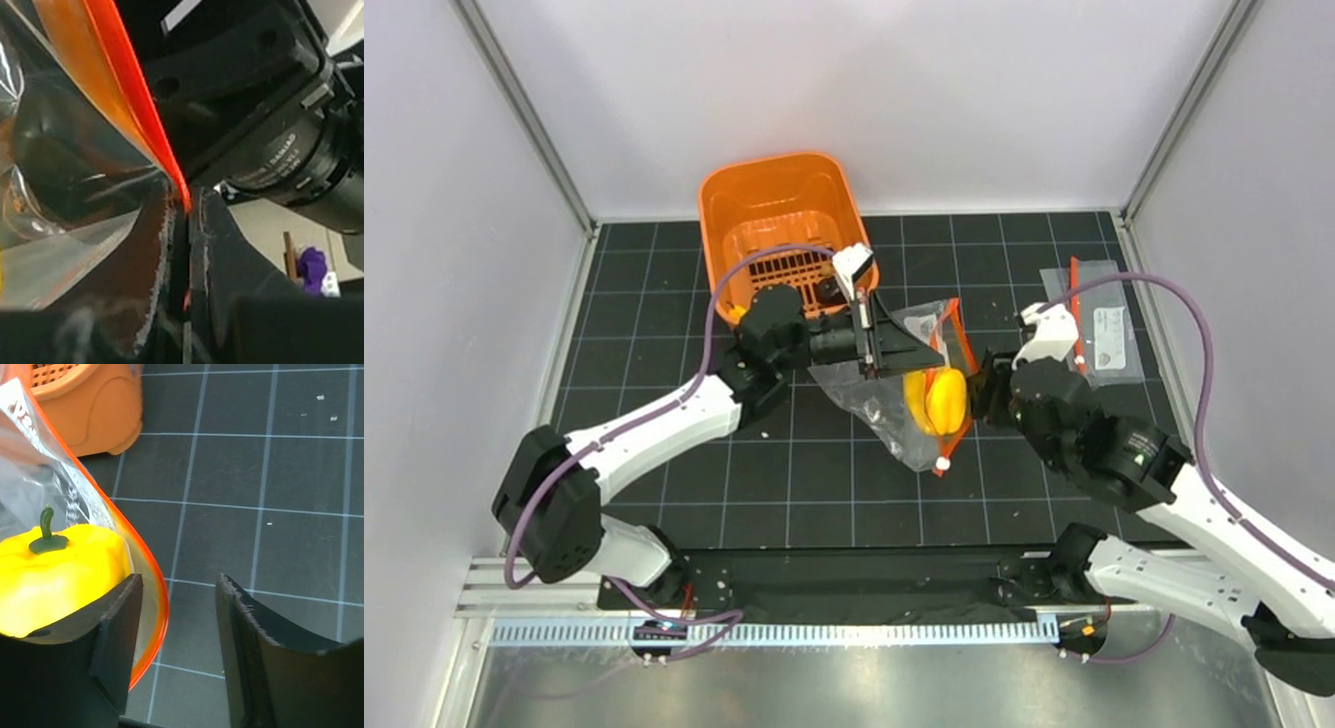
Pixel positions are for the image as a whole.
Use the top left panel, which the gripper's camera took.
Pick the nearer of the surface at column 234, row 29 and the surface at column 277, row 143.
The surface at column 234, row 29.

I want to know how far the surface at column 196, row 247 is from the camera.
10.3 centimeters.

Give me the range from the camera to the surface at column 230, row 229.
11.2 centimeters.

